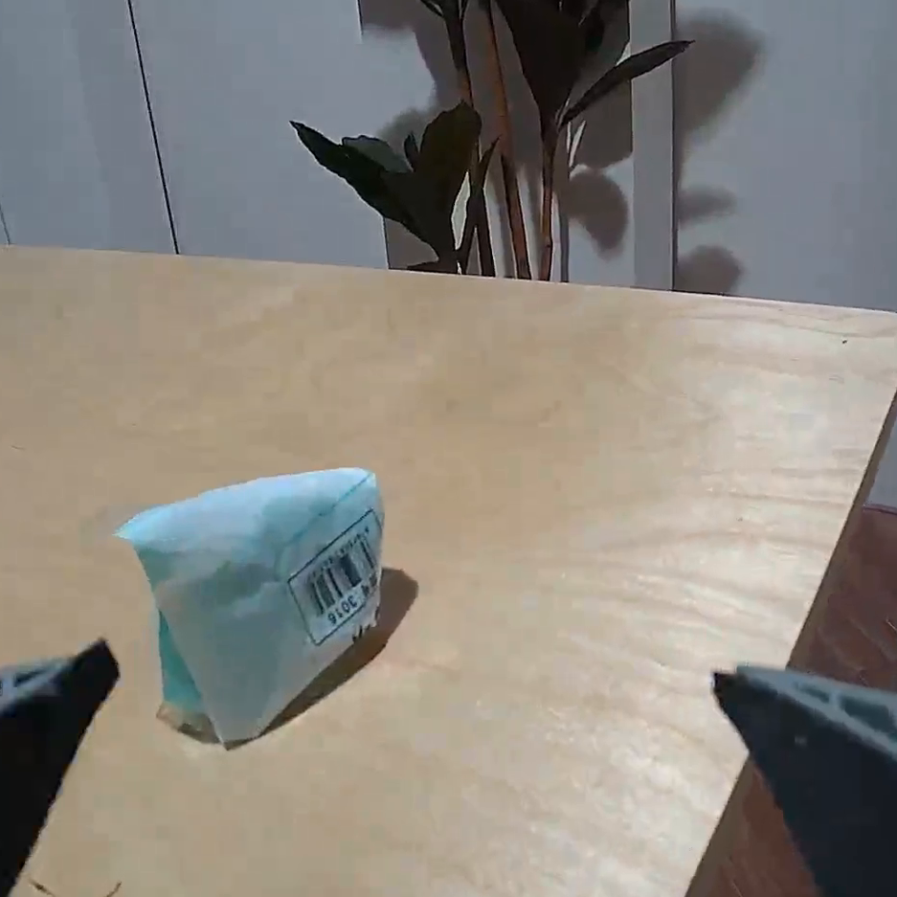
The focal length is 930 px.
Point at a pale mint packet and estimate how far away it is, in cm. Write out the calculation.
Location: (272, 604)
Endpoints: (241, 484), (298, 699)
Span in pixels = sqrt((298 - 241)^2 + (699 - 484)^2) = 222 px
Physical span ≈ 5.5 cm
Distance = focal length * physical span / span in pixels = 930 * 5.5 / 222 = 23.0 cm
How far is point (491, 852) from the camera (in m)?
0.189
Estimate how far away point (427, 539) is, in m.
0.302
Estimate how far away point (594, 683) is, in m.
0.232
